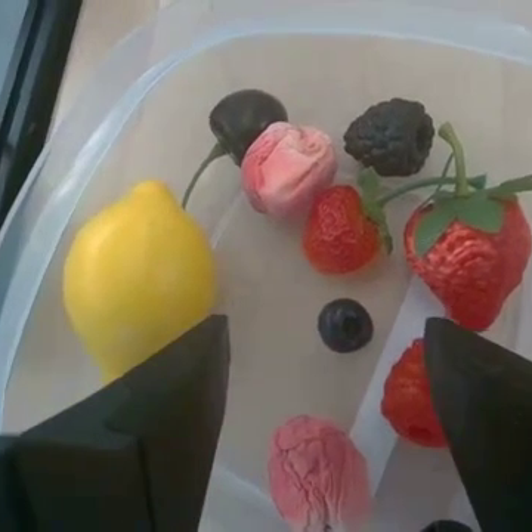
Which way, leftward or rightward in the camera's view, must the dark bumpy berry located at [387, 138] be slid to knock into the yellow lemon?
leftward
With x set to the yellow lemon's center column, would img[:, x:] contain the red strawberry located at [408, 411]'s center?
yes
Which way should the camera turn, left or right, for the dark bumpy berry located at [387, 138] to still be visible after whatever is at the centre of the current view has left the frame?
right
